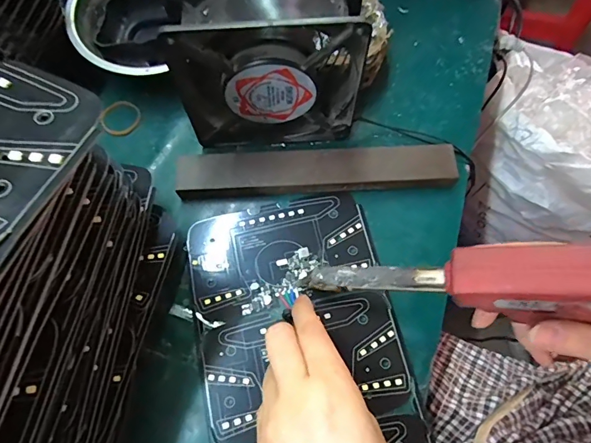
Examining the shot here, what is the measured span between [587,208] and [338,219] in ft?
1.720

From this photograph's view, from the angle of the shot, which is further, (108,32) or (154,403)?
(108,32)

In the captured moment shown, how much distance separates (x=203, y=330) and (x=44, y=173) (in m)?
0.170

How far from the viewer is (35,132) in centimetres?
15.0

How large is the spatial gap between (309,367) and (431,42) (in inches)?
11.87

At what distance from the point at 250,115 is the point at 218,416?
203 mm

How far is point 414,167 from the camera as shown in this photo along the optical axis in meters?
0.316

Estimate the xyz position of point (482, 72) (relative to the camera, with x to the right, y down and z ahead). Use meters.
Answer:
(0.161, -0.128, 0.358)

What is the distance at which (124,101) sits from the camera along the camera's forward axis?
1.136 feet

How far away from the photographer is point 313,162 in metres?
0.313

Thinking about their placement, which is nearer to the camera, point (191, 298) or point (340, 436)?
point (340, 436)

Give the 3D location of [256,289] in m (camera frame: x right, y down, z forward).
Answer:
(-0.028, 0.048, 0.294)

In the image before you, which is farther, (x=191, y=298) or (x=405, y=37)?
(x=405, y=37)

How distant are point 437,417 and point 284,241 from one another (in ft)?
0.659

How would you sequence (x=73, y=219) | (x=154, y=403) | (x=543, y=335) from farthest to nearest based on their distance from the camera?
(x=154, y=403) > (x=543, y=335) > (x=73, y=219)

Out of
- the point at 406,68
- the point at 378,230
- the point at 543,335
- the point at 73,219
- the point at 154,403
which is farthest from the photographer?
the point at 406,68

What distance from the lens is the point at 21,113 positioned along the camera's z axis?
154 mm

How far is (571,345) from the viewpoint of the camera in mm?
213

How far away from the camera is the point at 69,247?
0.194 m

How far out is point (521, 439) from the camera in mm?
339

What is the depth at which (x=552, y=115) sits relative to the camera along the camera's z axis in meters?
0.649

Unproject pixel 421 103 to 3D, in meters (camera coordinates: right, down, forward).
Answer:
(0.106, -0.099, 0.349)

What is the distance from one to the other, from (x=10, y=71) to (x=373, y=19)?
26.9 cm
